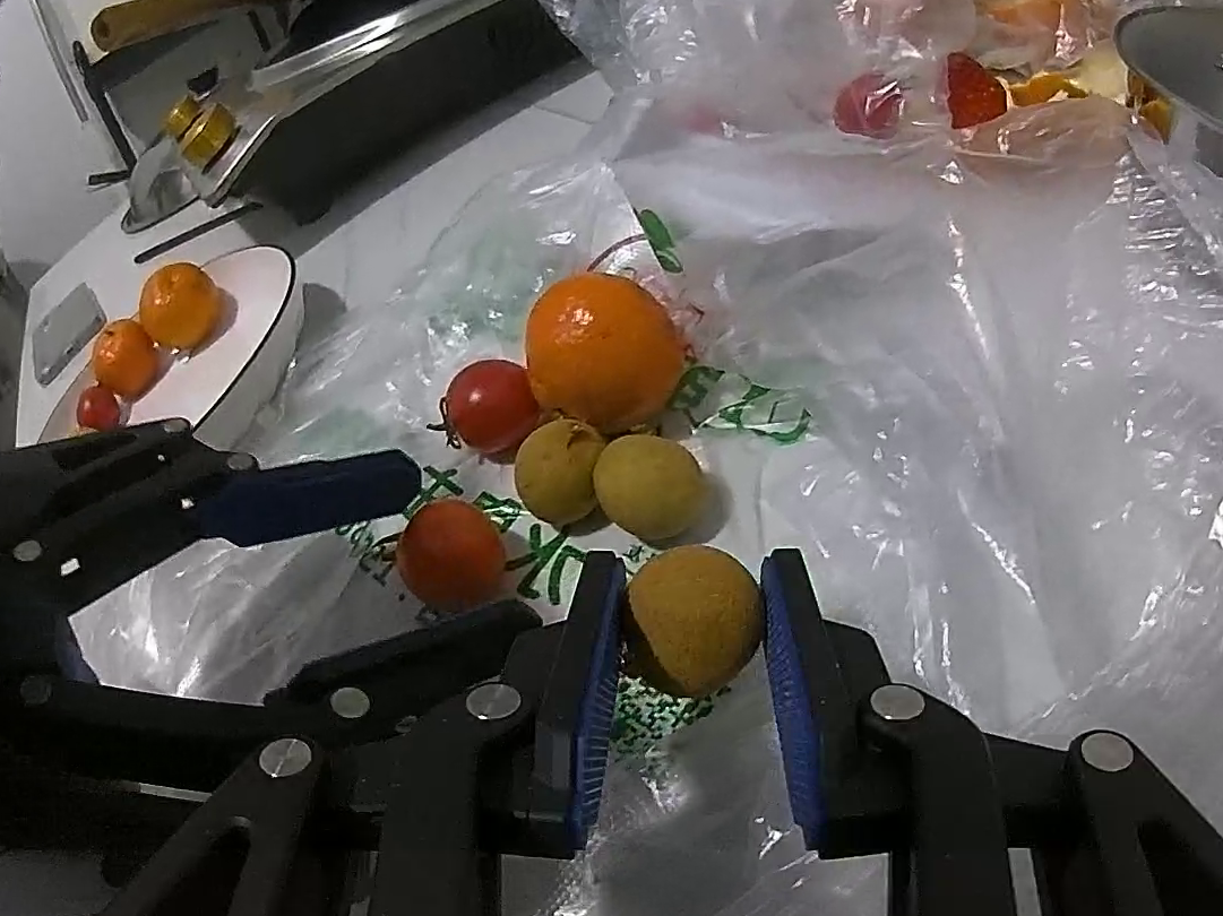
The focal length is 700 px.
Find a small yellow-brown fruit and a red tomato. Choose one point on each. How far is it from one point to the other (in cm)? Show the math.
Small yellow-brown fruit: pixel (697, 604), depth: about 10.8 cm
Red tomato: pixel (489, 405), depth: about 19.3 cm
Difference in the image plane: about 6.5 cm
Depth difference = 19.3 - 10.8 = 8.5 cm
Straight-line distance = sqrt(difference in the image plane^2 + depth difference^2) = sqrt(6.5^2 + 8.5^2) = 10.7 cm
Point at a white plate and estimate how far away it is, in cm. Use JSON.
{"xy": [213, 369], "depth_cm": 27.5}
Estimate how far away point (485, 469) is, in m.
0.202
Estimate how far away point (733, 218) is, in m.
0.181
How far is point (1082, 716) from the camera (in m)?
0.112
